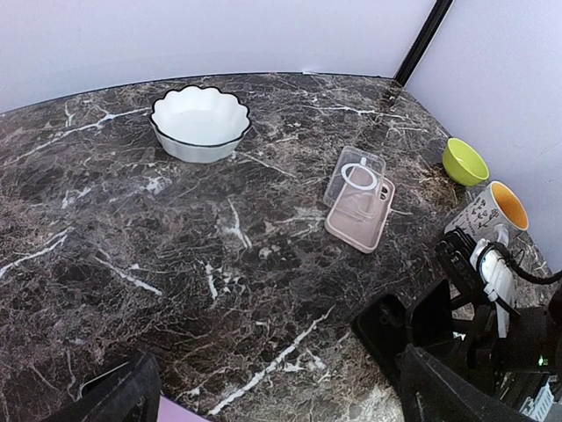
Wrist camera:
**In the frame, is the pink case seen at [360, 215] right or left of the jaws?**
Right.

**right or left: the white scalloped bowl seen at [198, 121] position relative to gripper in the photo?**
Left.

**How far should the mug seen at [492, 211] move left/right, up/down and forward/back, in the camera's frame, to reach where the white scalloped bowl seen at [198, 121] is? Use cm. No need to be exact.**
41 cm to the left, then 13 cm up, then 10 cm forward.

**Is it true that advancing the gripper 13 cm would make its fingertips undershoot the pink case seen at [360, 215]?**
Yes.

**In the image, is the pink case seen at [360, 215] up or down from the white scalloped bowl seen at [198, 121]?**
Down.

